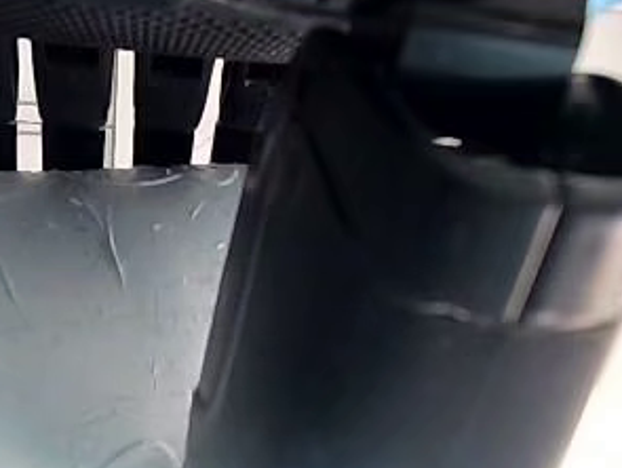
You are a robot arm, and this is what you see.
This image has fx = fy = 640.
1. Which of the surface at column 517, row 464 or the surface at column 195, row 340 is the shorter distance from the camera?
the surface at column 517, row 464
2. Which of the surface at column 262, row 365 or the surface at column 34, row 344 is the shorter distance from the camera?
the surface at column 262, row 365
3. Which of the surface at column 117, row 329 or the surface at column 256, row 344 is the shorter distance from the camera?
the surface at column 256, row 344
